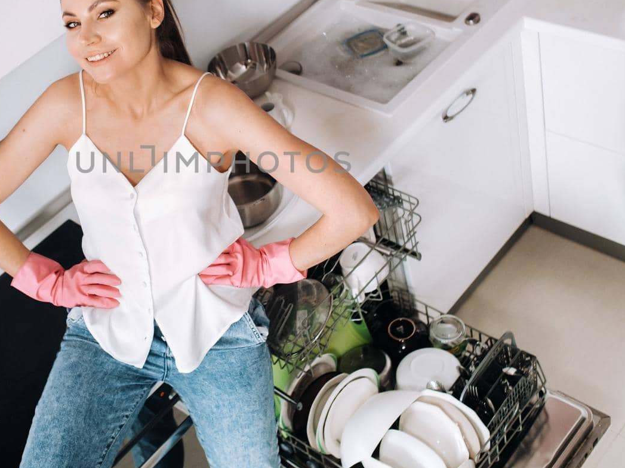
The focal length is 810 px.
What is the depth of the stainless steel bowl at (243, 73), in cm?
217.2
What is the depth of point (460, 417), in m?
1.466
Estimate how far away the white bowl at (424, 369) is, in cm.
164.1
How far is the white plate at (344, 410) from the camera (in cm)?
160.1
